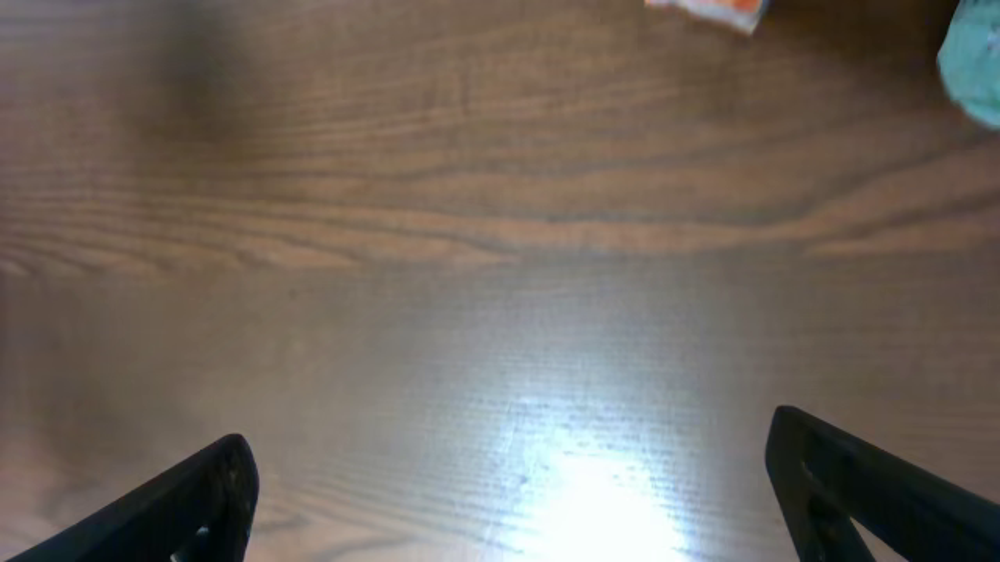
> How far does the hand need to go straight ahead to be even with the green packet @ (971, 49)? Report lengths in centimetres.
about 12.8 centimetres
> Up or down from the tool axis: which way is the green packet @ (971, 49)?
up
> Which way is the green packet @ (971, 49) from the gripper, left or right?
right
